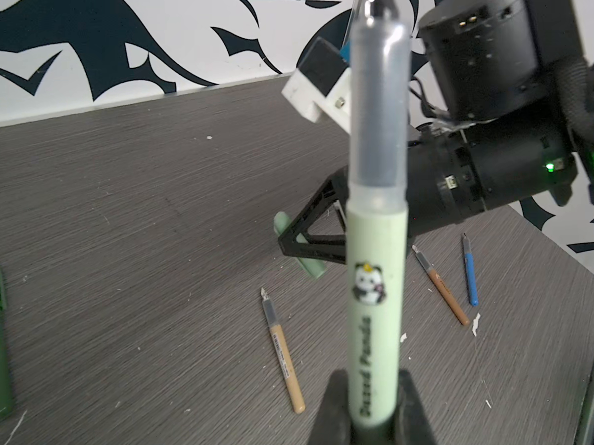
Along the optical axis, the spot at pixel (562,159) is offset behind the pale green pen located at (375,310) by 0.09 m.
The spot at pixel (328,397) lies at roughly 0.08 m from the camera.
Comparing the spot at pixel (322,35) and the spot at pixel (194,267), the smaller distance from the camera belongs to the spot at pixel (194,267).
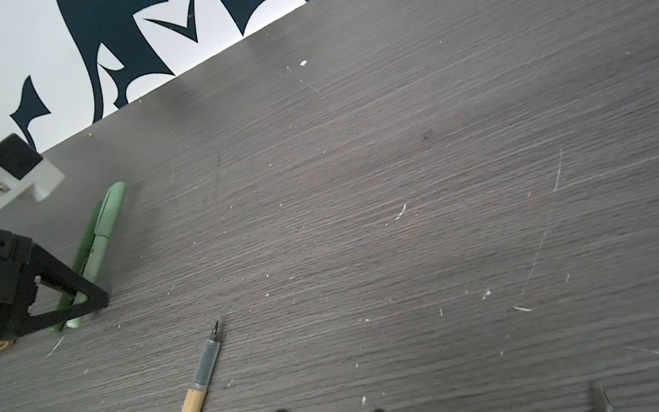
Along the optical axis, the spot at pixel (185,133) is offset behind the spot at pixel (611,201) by 0.22 m.
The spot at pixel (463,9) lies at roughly 0.30 m from the camera.
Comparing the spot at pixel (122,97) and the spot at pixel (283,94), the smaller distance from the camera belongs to the spot at pixel (283,94).
